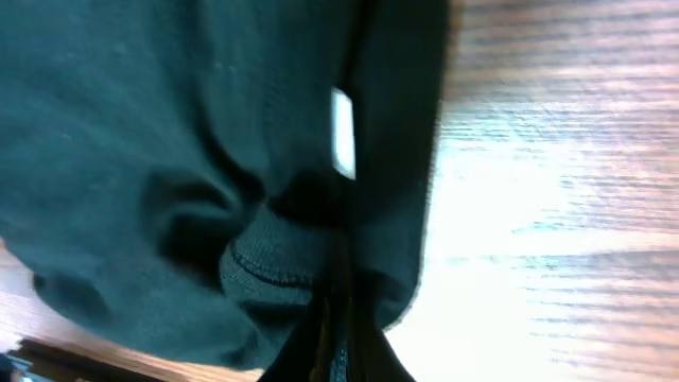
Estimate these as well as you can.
Q: Along the gripper's pointing direction, would the white label at 342,134 lie beyond a 3.6 inches advance?
A: no
Q: In the gripper frame, what is the left/right and up/down move toward the white label at 342,134?
A: It needs 0.1 inches right and 1.5 inches up.
Q: Measure the gap from the fingertips to the black T-shirt at 139,138.
A: Close to 4.8 inches.
